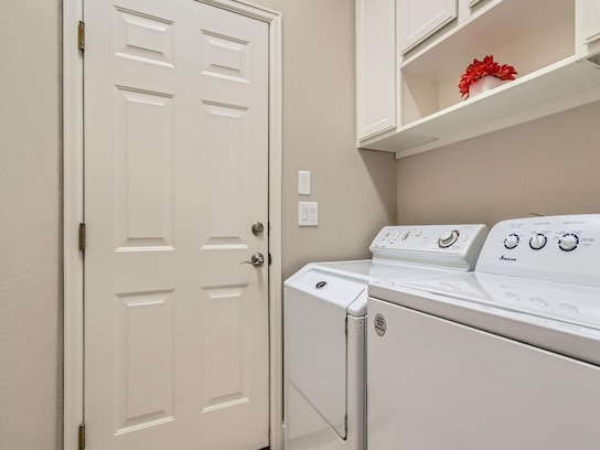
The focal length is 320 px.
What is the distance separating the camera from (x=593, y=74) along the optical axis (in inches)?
37.3

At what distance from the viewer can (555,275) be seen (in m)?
0.82

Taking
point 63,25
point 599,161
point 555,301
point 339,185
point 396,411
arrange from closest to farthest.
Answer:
point 555,301
point 396,411
point 599,161
point 63,25
point 339,185

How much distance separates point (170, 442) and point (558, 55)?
219 cm

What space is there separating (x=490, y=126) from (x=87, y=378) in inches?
77.2

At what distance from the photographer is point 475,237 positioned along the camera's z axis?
3.99 ft

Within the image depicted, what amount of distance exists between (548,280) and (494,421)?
47 cm

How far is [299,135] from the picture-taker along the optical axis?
1.66 m

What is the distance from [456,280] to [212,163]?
1.12 m

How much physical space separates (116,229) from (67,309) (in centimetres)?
33

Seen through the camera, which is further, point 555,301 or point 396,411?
point 396,411

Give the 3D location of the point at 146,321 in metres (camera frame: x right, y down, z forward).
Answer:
(-0.64, 0.40, 1.39)

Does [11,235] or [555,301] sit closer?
[555,301]

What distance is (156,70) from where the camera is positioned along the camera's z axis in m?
1.39

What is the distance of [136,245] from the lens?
4.52 feet

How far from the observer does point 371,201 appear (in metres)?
1.85

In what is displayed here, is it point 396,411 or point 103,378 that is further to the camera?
point 103,378

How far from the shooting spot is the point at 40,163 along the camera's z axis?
1233 millimetres

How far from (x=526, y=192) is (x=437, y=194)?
1.49 ft

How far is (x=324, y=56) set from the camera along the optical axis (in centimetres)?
172

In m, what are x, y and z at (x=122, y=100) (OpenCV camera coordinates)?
(-0.72, -0.51, 1.35)

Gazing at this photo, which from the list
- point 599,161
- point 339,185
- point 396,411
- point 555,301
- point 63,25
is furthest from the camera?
point 339,185

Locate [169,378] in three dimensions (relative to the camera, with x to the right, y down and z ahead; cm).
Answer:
(-55, 66, 142)
